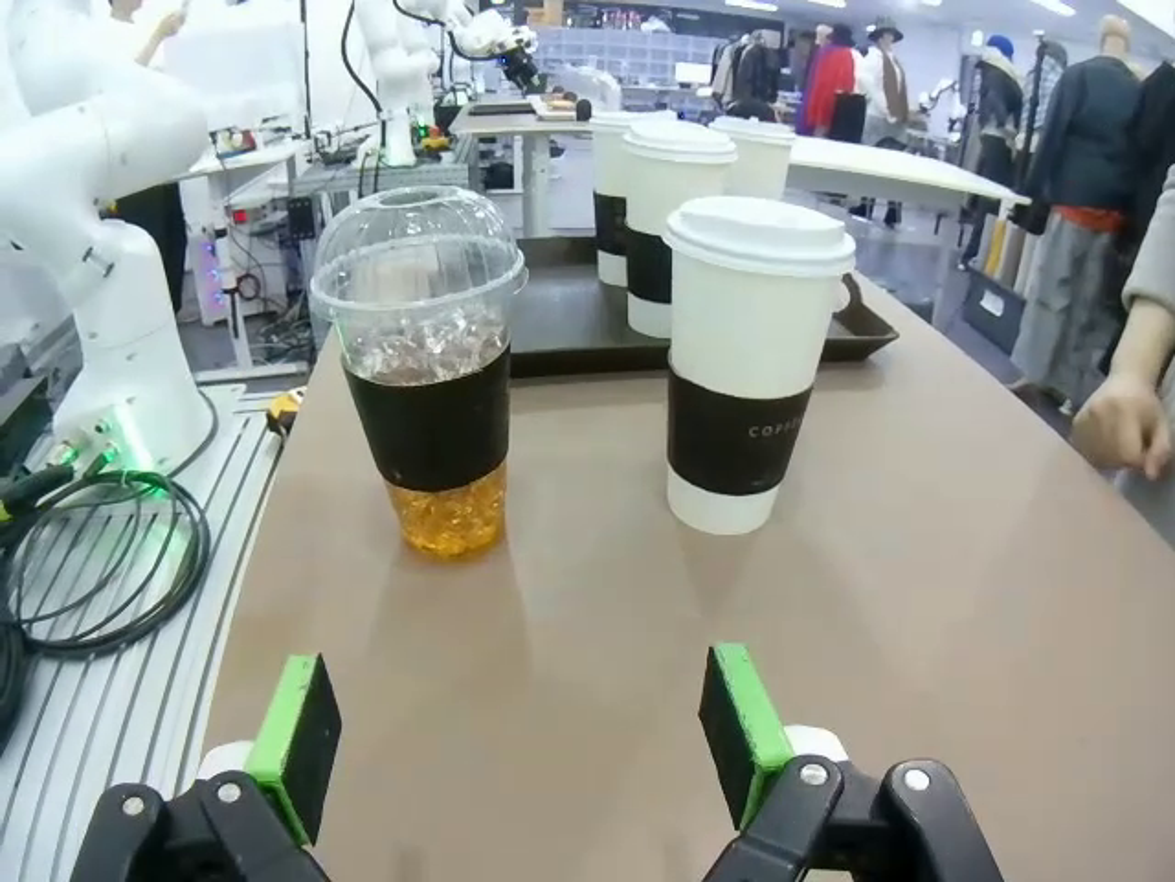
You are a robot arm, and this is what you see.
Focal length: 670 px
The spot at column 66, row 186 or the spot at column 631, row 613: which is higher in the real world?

The spot at column 66, row 186 is higher.

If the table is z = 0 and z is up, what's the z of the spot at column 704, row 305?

Its height is 5.1 inches.

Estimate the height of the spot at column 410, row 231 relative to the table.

It's 6.6 inches up.

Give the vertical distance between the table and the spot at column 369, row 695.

Its height is 0.0 inches.

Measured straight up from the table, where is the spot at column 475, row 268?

It's 6.0 inches up.

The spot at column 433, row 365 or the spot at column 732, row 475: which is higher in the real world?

The spot at column 433, row 365 is higher.

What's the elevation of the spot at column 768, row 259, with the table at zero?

It's 6.2 inches up.

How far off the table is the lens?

The camera is at 9.4 inches.

